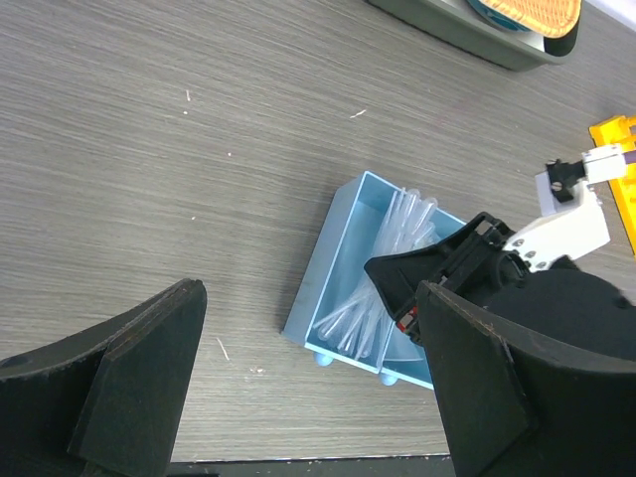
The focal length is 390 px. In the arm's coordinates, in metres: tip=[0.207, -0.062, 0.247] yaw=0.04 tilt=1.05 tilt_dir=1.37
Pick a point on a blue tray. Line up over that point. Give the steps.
Blue tray: at (341, 233)
Spot straight below the gripper: (216, 288)
Error right in the picture: about 0.100 m
Error up in the picture: about 0.050 m
Picture right, in the arm's axes = (cos(yaw), sin(yaw)) = (cos(0.04), sin(0.04)) = (0.999, 0.040)
Picture up, in the arm's axes = (-sin(yaw), cos(yaw)) = (-0.040, 0.999)
Move = error right * picture right + error up * picture up = 0.100 * (0.999, 0.040) + 0.050 * (-0.040, 0.999) = (0.098, 0.054) m
Goal = tip + move = (0.207, -0.062) + (0.098, 0.054) = (0.305, -0.008) m
Length of the move = sqrt(0.098^2 + 0.054^2) = 0.112 m
Lined up before moving (within 0.02 m)? 0.112 >= 0.02, so no
